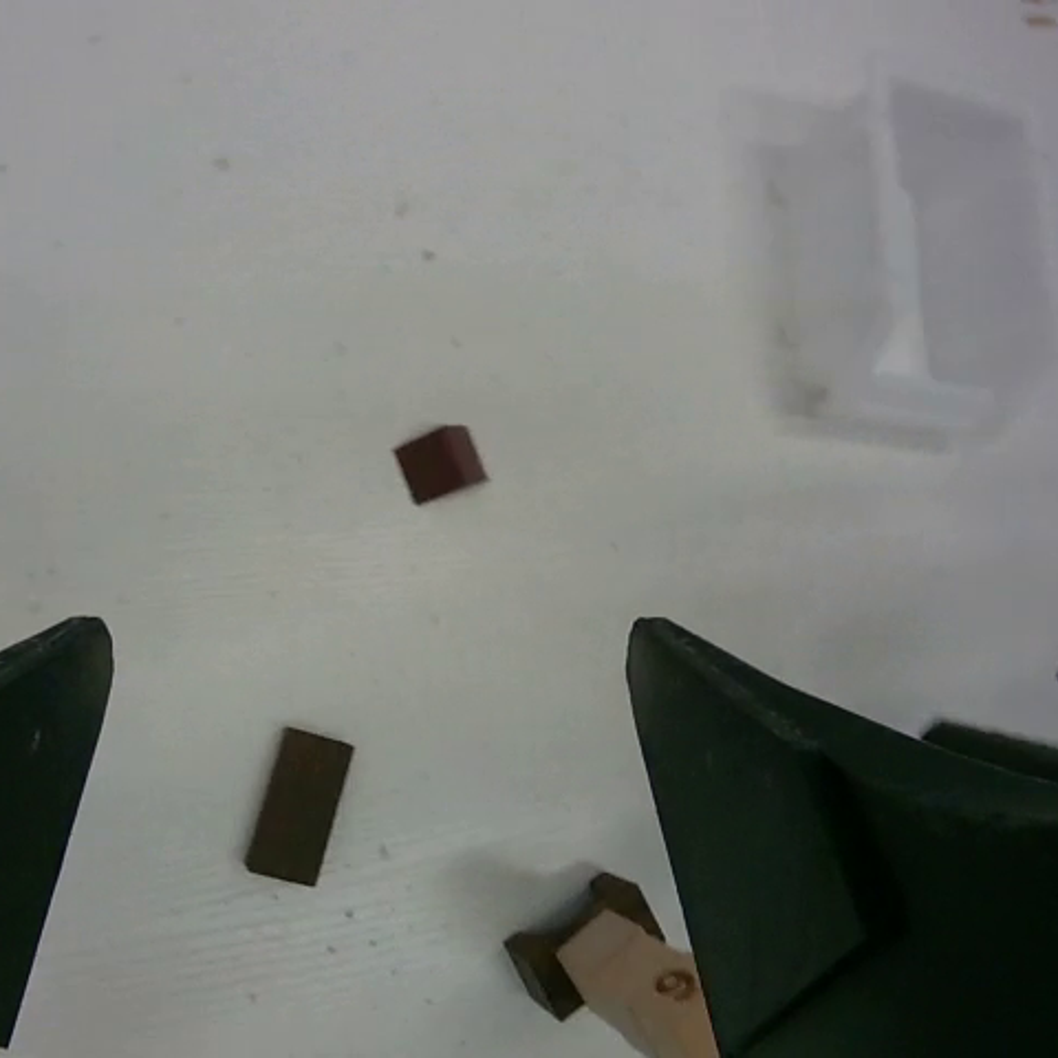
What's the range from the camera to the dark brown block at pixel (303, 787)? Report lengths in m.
Somewhere near 0.359 m.
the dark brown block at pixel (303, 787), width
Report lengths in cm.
It's about 3.0 cm across.
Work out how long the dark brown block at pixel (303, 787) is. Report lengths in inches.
It measures roughly 2.3 in.
